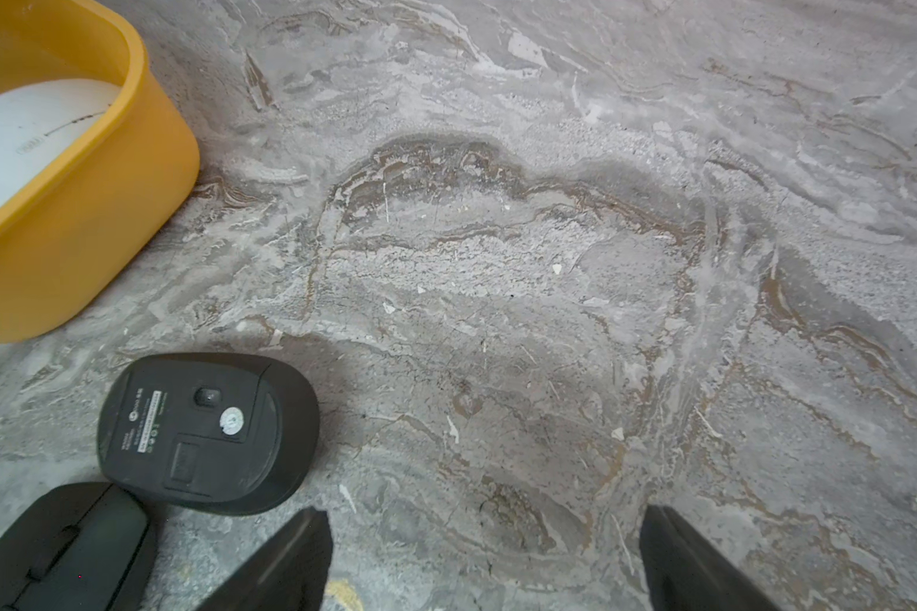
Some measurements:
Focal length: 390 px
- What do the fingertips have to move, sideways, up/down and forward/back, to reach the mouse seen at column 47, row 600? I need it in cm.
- left 16.3cm, then down 6.8cm, then forward 2.0cm
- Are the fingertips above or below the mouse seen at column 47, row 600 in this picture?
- above
